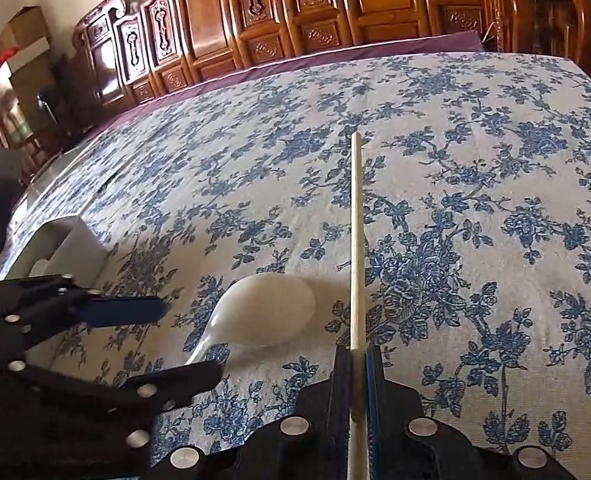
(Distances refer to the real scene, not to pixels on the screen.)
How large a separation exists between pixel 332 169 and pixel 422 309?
0.162m

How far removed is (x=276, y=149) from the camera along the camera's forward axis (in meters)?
0.359

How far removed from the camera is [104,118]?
5.535 feet

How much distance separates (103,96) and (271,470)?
207.6 centimetres

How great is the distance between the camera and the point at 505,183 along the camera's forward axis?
0.221 metres

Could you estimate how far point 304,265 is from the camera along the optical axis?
0.741 ft

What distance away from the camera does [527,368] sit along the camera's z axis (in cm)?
13.0

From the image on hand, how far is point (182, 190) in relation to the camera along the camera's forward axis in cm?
36.8

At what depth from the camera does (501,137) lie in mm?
262

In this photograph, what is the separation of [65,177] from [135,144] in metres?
0.253

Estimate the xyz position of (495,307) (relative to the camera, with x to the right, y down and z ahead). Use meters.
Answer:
(0.103, 0.034, 0.158)

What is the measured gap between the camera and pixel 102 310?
7.25 inches

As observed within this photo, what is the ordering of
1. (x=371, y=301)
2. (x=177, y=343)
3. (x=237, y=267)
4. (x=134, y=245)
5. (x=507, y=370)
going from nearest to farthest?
(x=507, y=370) < (x=371, y=301) < (x=177, y=343) < (x=237, y=267) < (x=134, y=245)

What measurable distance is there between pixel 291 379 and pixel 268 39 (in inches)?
50.73

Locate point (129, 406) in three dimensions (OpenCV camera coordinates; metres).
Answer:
(-0.069, 0.063, 0.117)

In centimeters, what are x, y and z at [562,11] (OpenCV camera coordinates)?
(50.7, -49.8, 44.9)

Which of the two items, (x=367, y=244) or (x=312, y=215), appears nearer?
(x=367, y=244)

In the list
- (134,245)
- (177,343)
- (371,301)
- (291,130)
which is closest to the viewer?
(371,301)

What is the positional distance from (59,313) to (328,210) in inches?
7.68

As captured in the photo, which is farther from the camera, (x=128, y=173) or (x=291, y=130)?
(x=128, y=173)

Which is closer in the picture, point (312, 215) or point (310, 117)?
point (312, 215)

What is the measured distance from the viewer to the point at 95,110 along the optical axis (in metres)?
1.690

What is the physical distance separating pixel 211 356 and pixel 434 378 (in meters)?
0.128
